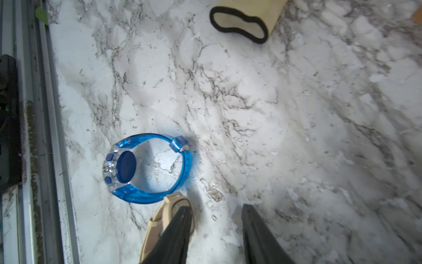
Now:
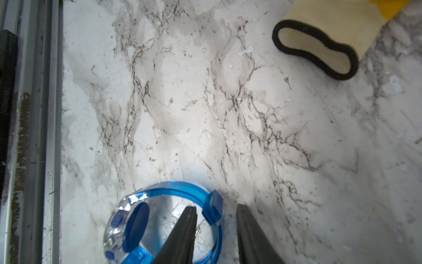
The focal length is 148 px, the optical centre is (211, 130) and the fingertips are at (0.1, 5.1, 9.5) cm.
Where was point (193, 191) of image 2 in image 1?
[164, 135]
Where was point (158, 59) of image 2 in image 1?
[131, 55]
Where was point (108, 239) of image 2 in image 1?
[105, 167]
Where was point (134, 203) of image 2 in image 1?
[121, 147]
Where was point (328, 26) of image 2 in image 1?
[243, 6]
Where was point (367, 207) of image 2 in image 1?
[285, 124]
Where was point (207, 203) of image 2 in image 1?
[174, 139]
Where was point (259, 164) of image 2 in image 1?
[211, 113]
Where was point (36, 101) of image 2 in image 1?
[38, 108]
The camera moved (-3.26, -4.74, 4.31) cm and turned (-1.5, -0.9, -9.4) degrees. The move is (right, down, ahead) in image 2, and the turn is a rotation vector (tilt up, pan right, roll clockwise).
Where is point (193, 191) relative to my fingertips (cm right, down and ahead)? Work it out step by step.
In image 1: (164, 135)
Lens distortion: small
Corrected for the turn = (164, 135) rotated by (1.5, 0.9, 9.4) degrees = (167, 124)
Parallax in y = 124 - 191 = -67 px
Pixels from centre = 124 - 130 = -6 px
Depth = (focal length * move down - pixels from centre * move ahead) / parallax = (148 * (-4.74) - (-6) * 4.31) / (-67) = (-701.52 - (-25.86)) / (-67) = -675.66 / (-67) = 10.1 cm
Right of the camera: about -1.2 cm
Down from the camera: about 3.8 cm
From the fingertips = (right, down, depth) - fingertips = (-1.2, 3.8, 10.1) - (0.1, 5.1, 9.5) = (-1.3, -1.3, 0.6) cm
Between the fingers? maybe
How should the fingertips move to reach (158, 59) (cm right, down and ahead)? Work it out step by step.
In image 1: (131, 55)
Lens distortion: small, but non-square pixels can throw off triangulation
Estimated depth: about 15.9 cm
Right of the camera: about -5.7 cm
Down from the camera: about -7.2 cm
From the fingertips = (right, down, depth) - fingertips = (-5.7, -7.2, 15.9) - (0.1, 5.1, 9.5) = (-5.8, -12.3, 6.4) cm
Between the fingers? no
